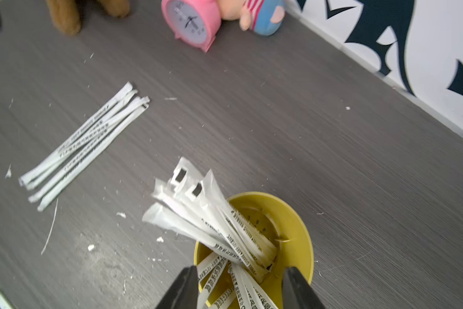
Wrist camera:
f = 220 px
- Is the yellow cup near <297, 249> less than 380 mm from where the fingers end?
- yes
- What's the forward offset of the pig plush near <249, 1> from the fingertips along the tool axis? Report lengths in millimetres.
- 422 mm
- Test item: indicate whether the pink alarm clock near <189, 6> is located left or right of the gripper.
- left
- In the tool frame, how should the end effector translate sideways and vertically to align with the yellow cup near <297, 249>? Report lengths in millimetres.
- 57 mm right; 107 mm down
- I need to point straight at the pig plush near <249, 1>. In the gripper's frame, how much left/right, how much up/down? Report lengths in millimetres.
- 8 mm right; 146 mm up
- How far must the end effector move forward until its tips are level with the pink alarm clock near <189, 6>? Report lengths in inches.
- 15.0 in
